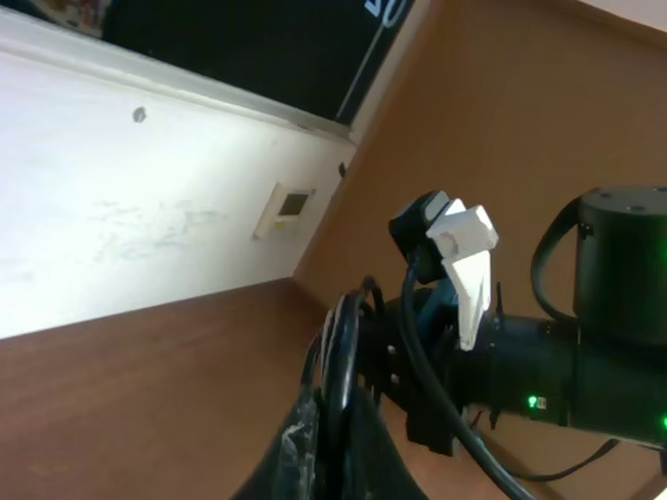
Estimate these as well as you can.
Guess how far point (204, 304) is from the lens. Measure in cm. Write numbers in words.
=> eighty-eight centimetres
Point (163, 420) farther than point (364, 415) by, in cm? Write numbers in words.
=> fifty-two centimetres
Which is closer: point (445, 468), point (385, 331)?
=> point (385, 331)
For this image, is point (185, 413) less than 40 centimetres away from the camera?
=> no
